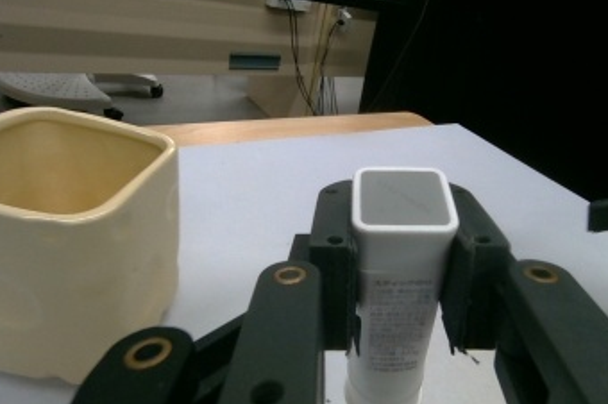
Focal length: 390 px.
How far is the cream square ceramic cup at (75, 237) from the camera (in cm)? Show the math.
Actual size ≈ 13.3 cm
Edges: (75, 113), (75, 381)
Size in the image = 381 − 113 = 268 px
Depth = focal length × actual size / size in the image = 390 × 13.3 / 268 = 19.4 cm
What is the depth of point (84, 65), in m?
1.183
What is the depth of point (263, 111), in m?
1.995
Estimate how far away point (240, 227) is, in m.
0.323
